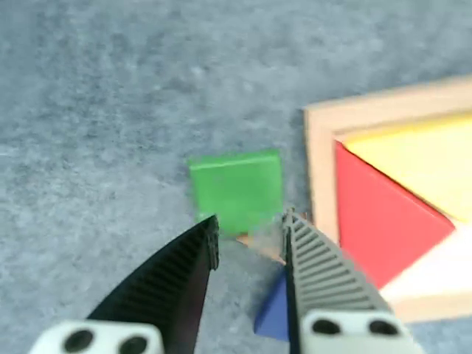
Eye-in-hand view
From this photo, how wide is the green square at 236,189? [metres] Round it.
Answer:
0.04 m
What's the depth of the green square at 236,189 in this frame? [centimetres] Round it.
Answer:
13 cm
